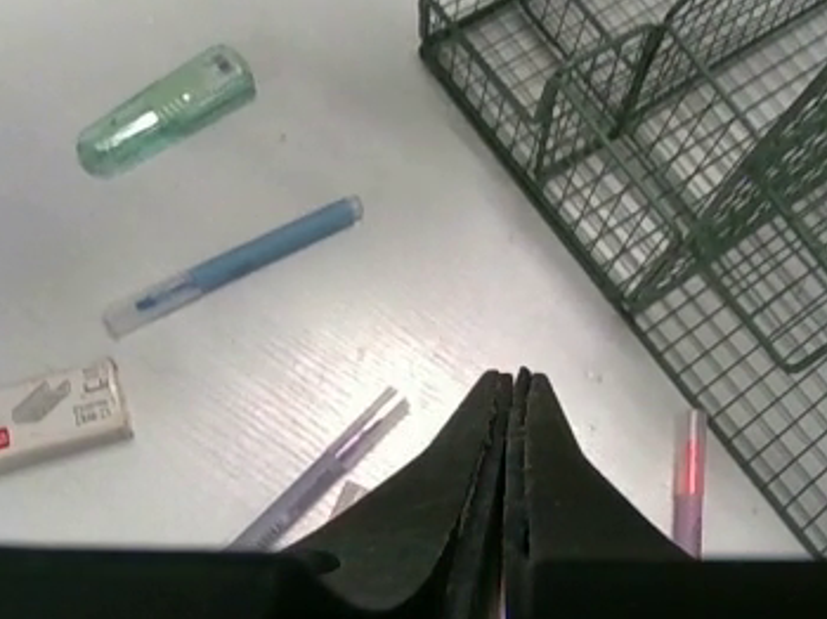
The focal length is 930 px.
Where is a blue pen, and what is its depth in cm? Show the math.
Pixel: (334, 218)
Edges: (107, 325), (361, 203)
Size in the image = sqrt((361 - 107)^2 + (325 - 203)^2) = 282 px
Real size ≈ 12.0 cm
Distance = focal length * real size / size in the image = 930 * 12.0 / 282 = 39.6 cm
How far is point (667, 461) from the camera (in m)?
0.418
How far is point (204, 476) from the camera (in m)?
0.378
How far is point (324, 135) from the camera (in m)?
0.445
